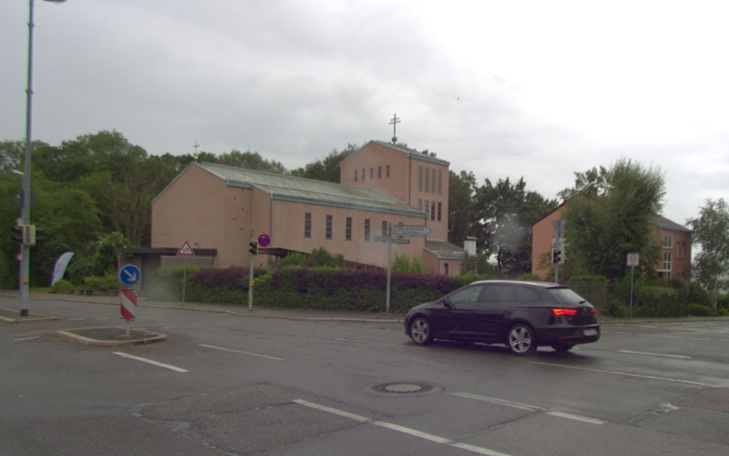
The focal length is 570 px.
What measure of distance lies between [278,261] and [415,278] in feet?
91.5

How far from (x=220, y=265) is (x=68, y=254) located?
19061mm

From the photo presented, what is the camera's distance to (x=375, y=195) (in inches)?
2818

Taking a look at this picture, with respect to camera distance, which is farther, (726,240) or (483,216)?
(483,216)

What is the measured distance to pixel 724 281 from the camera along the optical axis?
4985 centimetres

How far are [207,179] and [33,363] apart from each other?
1788 inches

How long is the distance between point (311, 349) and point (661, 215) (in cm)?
2672

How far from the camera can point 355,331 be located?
56.3 feet

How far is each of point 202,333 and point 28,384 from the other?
782 cm

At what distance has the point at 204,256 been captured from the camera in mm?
51928

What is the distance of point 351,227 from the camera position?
2284 inches

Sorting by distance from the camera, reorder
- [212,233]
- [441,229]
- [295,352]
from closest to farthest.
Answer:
1. [295,352]
2. [212,233]
3. [441,229]

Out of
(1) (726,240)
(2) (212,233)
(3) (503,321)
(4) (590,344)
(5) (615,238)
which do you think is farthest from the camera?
(2) (212,233)

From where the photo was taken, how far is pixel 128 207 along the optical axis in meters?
70.4

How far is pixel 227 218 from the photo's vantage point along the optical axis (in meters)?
52.3

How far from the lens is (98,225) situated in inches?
2628

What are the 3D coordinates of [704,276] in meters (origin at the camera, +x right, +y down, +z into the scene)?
(28.96, 3.97, 45.75)

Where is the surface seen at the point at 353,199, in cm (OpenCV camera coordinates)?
(-117, -311, 6498)

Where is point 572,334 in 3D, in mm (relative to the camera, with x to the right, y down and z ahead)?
(3668, 1830, 9688)

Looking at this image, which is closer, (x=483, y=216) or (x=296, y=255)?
(x=296, y=255)

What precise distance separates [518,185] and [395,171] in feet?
55.1

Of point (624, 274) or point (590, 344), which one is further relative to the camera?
point (624, 274)

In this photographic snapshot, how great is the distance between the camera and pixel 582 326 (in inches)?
378
